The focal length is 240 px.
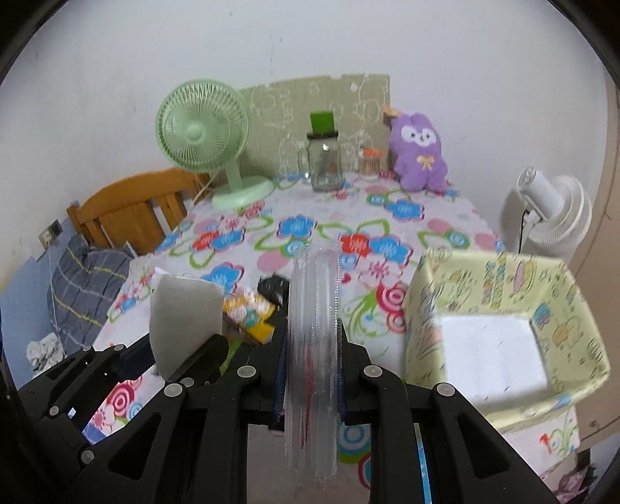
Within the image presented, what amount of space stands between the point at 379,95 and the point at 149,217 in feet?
2.929

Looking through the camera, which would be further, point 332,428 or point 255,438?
point 255,438

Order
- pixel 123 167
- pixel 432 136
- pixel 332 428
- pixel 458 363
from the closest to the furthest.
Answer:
pixel 332 428 → pixel 458 363 → pixel 432 136 → pixel 123 167

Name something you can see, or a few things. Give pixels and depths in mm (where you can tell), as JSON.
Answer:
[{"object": "white fan", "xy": [550, 216]}, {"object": "clear plastic clamshell container", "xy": [314, 330]}, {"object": "pale yellow fabric box", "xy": [503, 294], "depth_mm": 194}]

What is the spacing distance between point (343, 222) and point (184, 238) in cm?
34.4

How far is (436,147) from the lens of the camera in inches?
18.12

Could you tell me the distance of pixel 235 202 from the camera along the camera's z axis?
548mm

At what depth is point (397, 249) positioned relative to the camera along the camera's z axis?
1.167 feet

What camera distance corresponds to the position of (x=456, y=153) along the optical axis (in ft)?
1.784

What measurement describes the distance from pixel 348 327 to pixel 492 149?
0.711 m

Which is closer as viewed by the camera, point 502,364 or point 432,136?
point 502,364

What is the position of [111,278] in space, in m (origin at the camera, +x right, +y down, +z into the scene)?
(-0.766, 0.051, 0.694)

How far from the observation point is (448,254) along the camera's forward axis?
18.9 centimetres

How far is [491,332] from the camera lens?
20.7 centimetres

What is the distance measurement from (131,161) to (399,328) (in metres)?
0.961

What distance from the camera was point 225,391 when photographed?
66mm

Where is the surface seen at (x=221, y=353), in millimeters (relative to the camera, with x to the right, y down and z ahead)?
(-49, 50, 123)

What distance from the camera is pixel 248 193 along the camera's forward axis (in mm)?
555
